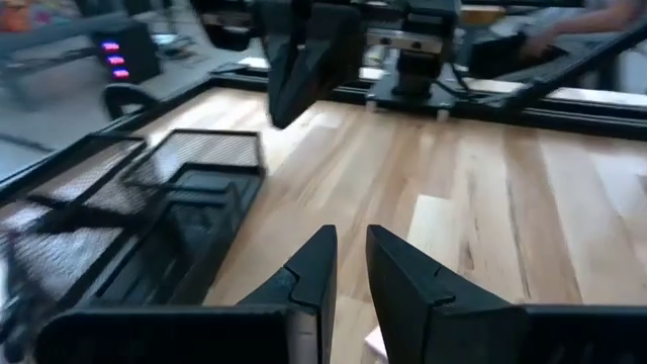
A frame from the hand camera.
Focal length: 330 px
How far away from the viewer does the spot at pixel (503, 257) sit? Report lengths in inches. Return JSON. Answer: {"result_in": 10.7}
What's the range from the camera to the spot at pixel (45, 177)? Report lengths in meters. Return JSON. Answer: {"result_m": 0.379}
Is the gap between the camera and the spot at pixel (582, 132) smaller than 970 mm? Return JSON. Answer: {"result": true}
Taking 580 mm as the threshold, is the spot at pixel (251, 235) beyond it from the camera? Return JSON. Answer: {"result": false}
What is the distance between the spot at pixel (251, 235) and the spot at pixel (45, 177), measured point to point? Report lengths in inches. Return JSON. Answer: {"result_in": 10.8}
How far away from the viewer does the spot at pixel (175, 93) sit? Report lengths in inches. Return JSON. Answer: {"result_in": 21.7}
